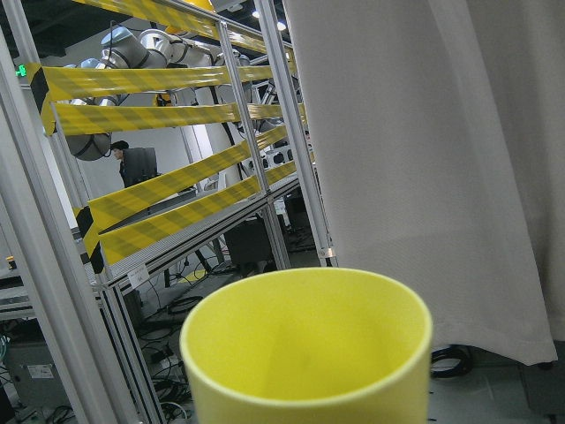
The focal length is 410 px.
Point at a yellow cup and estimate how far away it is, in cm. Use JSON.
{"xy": [305, 344], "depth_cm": 15.6}
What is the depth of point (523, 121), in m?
0.70
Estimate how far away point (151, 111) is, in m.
1.48
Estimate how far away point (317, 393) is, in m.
0.15
